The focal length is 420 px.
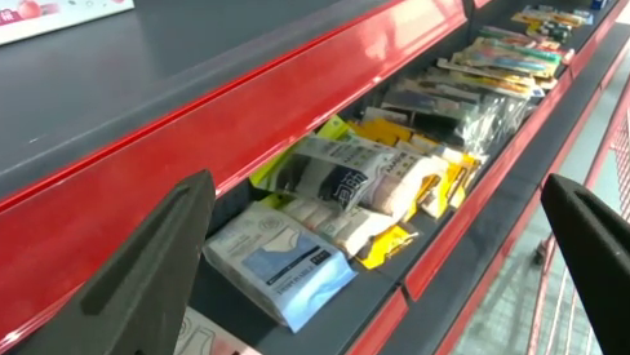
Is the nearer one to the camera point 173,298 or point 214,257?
point 173,298

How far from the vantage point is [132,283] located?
0.09 meters

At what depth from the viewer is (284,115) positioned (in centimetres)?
21.3

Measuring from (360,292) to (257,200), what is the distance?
0.835 feet

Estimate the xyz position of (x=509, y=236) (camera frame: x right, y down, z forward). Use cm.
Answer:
(54.6, 16.7, 114.3)

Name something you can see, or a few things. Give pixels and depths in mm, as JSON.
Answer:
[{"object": "red-edged shelf", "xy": [234, 109], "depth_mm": 194}]

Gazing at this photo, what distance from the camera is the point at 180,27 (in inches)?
9.12

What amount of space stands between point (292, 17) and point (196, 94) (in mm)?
77

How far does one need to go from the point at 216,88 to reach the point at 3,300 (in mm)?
107

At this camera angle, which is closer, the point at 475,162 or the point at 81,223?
the point at 81,223

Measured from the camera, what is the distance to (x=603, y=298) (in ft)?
0.30

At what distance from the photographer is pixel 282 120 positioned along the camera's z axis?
8.39 inches

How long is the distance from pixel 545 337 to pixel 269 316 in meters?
0.82

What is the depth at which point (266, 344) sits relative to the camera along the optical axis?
0.53 metres

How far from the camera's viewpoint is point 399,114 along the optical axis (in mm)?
840

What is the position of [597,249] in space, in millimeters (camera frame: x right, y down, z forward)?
(66, 17, 93)

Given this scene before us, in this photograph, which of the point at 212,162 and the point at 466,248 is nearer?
the point at 212,162

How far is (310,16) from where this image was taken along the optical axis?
229 millimetres
